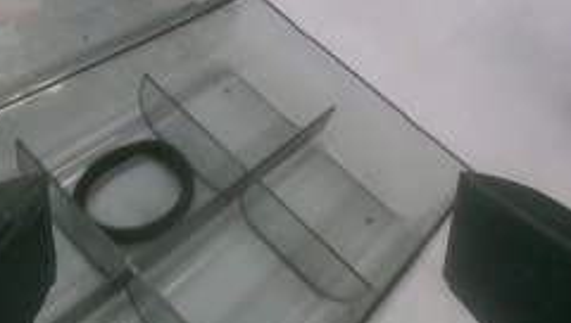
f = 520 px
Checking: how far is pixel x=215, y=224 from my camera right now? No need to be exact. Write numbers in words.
Two hundred one millimetres
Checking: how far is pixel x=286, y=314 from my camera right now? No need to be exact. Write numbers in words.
One hundred ninety-three millimetres
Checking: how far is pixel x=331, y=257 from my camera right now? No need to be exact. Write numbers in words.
One hundred eighty-six millimetres
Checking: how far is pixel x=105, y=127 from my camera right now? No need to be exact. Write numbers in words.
Two hundred six millimetres
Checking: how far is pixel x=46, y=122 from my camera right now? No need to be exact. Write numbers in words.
One hundred seventy-three millimetres
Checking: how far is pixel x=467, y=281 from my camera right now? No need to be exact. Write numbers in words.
Ninety-eight millimetres
